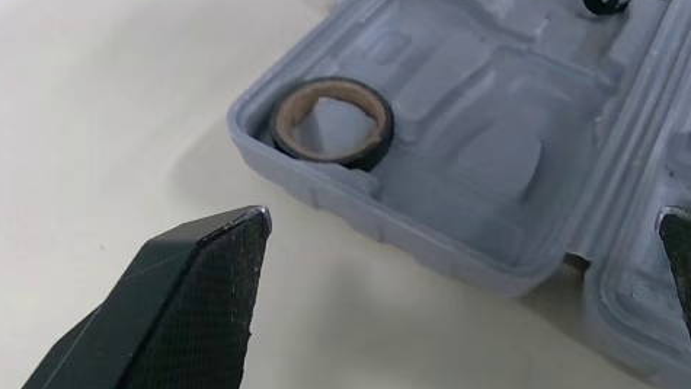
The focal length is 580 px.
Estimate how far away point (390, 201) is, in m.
0.192
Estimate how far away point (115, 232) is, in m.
0.189
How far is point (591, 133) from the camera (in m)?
0.215
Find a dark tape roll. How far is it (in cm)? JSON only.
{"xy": [300, 101], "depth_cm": 20.9}
